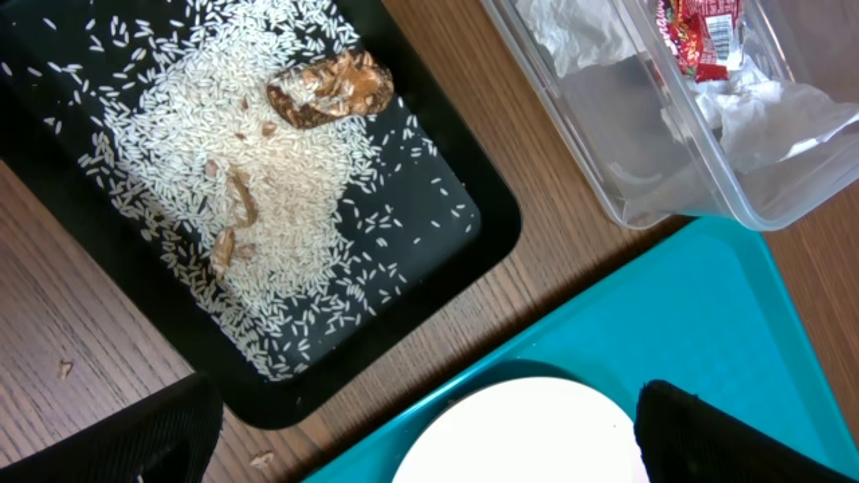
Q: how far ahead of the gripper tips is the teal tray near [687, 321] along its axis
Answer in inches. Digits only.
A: 7.5
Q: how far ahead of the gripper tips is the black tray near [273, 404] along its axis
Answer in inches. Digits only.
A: 4.2
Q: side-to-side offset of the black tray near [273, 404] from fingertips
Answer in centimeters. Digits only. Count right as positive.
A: -8.8
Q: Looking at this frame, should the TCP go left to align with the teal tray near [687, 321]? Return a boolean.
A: False
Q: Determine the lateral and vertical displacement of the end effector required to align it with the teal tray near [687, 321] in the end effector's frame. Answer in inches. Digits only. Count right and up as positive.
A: [7.4, -4.7]
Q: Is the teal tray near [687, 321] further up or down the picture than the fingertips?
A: Up
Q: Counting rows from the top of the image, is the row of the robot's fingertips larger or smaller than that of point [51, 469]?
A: Smaller
